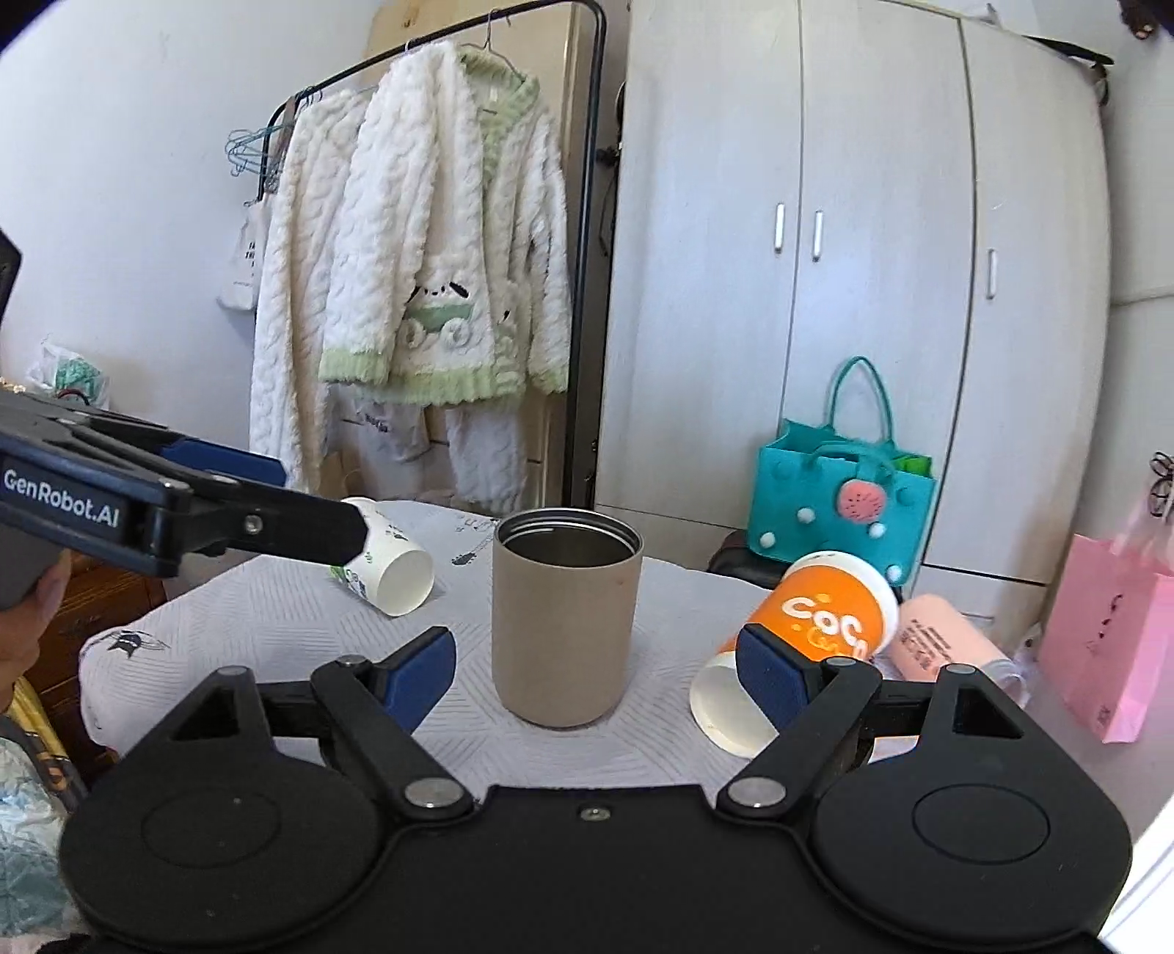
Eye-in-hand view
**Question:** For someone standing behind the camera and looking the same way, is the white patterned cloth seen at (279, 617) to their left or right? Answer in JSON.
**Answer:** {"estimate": "left"}

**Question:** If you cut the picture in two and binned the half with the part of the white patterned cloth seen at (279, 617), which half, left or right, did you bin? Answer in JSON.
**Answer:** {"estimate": "left"}

